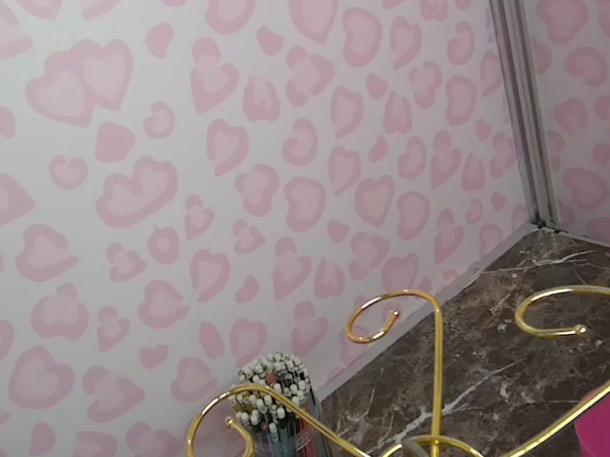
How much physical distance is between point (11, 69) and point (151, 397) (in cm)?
40.0

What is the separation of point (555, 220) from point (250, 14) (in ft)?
2.092

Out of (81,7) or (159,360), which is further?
(159,360)

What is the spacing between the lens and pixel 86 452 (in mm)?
611

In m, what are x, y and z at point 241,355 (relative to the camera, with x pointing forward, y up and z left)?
(0.705, -0.162, 0.093)

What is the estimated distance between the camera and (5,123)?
50.0 centimetres

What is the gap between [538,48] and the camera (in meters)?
0.830

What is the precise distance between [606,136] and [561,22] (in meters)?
0.171

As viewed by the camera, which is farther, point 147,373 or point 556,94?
point 556,94

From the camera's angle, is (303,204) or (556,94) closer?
(303,204)

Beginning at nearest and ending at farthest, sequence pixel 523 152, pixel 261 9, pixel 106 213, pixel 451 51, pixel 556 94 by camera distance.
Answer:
pixel 106 213 < pixel 261 9 < pixel 451 51 < pixel 556 94 < pixel 523 152

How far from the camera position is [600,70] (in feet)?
2.554

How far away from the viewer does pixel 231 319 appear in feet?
2.249

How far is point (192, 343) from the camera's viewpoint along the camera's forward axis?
0.662m

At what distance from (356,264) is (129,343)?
342 millimetres

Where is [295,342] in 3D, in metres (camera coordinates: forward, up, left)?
(0.748, -0.152, 0.021)

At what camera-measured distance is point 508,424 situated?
631 mm

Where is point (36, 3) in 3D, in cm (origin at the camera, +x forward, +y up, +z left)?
(49.5, 21.8, 27.9)

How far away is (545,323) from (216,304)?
0.437 m

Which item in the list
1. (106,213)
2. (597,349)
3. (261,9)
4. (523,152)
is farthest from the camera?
(523,152)

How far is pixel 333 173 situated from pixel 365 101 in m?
0.104

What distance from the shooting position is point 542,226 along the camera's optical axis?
94.8 cm

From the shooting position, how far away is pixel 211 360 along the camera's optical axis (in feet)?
2.234
